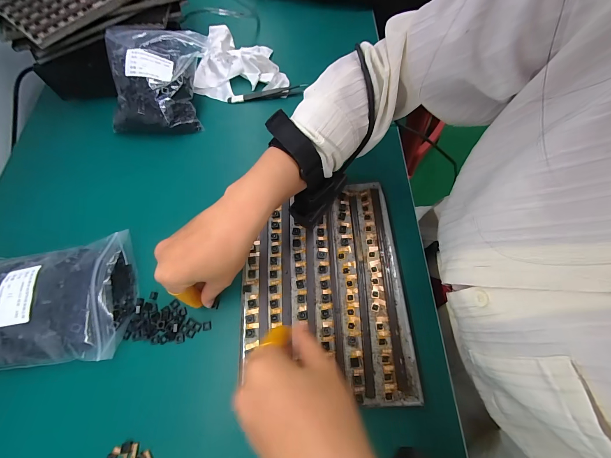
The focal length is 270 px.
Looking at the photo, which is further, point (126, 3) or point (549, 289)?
point (126, 3)

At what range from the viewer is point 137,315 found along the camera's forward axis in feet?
1.002

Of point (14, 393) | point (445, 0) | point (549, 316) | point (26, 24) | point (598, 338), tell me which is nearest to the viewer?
point (598, 338)

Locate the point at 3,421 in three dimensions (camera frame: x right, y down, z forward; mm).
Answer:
(-347, 220, 312)

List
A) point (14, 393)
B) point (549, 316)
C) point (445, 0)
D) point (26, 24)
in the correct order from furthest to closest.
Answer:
point (26, 24) → point (14, 393) → point (445, 0) → point (549, 316)

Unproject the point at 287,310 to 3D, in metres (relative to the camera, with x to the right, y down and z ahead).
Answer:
(-0.020, 0.091, 0.305)

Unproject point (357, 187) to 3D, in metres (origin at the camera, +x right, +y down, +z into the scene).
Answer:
(0.068, -0.055, 0.360)

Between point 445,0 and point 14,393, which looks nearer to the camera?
point 445,0

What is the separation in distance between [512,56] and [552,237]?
129 millimetres

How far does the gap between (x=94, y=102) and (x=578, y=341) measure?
2.115 feet

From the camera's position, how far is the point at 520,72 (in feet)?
0.655

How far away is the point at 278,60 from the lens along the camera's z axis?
573 millimetres

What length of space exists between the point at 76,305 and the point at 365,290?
32.8 cm

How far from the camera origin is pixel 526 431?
219 mm

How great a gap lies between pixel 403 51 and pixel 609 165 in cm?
17.1

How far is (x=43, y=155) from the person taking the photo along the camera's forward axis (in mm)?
479

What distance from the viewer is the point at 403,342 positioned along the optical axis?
28.4cm

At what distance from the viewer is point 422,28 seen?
22.7 cm

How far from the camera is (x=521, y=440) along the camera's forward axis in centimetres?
22.6

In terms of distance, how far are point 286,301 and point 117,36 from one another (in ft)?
1.484

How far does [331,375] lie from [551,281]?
155 millimetres

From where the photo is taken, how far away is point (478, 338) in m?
0.224

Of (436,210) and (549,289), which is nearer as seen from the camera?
(549,289)
